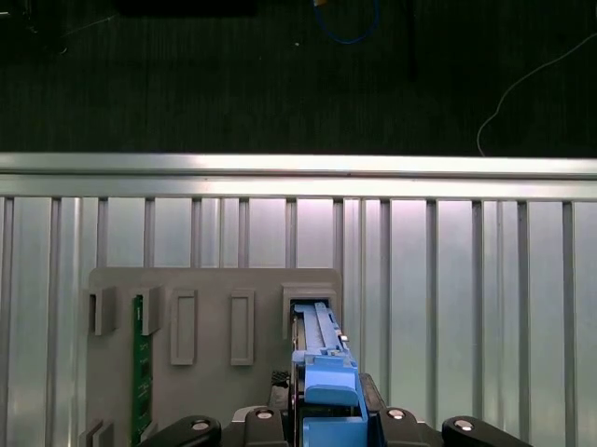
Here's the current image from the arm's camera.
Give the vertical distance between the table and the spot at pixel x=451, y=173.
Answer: About 0.000 m
